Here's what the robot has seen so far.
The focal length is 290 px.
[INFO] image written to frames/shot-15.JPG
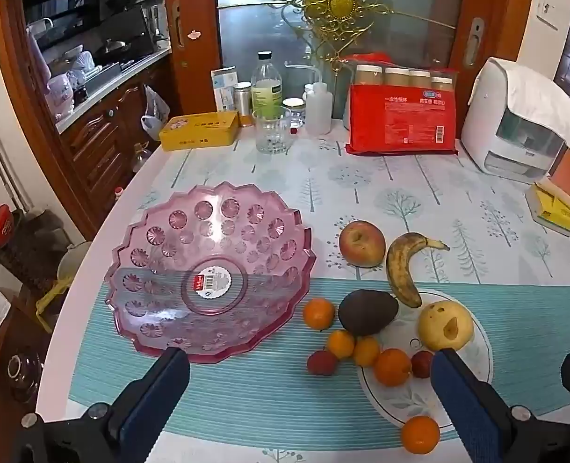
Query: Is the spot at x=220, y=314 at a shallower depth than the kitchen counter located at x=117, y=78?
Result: Yep
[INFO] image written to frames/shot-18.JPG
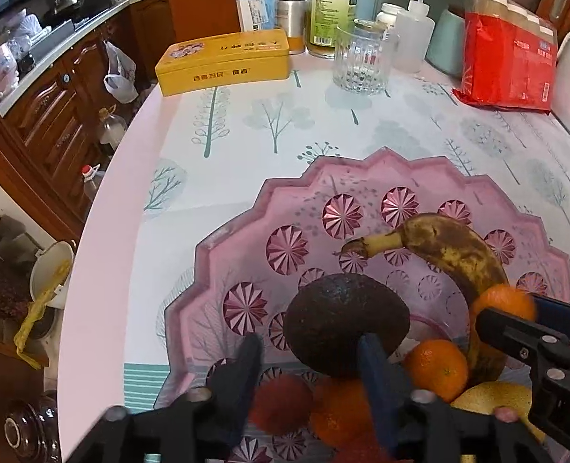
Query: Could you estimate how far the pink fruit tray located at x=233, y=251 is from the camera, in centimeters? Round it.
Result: Roughly 15 centimetres
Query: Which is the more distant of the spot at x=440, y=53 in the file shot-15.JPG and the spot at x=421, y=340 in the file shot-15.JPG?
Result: The spot at x=440, y=53 in the file shot-15.JPG
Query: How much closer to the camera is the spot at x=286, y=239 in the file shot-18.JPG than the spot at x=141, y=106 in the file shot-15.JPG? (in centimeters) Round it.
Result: 142 centimetres
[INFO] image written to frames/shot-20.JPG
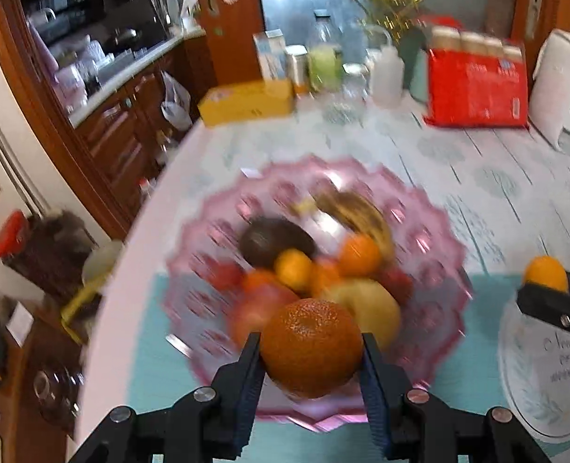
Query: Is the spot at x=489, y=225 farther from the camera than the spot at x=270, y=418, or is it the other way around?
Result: The spot at x=489, y=225
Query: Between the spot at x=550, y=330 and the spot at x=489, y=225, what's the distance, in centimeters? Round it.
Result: Roughly 16 centimetres
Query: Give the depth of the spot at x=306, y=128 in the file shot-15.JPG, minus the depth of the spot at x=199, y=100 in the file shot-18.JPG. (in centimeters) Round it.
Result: 34 centimetres
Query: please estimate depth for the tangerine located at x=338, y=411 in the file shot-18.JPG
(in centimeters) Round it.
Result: Roughly 12 centimetres
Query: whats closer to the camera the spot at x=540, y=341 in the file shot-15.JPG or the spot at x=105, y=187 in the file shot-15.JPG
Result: The spot at x=540, y=341 in the file shot-15.JPG
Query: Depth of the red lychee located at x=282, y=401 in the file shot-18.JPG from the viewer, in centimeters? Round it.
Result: Roughly 12 centimetres
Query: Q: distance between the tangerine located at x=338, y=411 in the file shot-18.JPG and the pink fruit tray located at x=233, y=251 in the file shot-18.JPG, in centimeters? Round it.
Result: Roughly 10 centimetres
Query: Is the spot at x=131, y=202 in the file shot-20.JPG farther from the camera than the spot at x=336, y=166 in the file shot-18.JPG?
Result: Yep
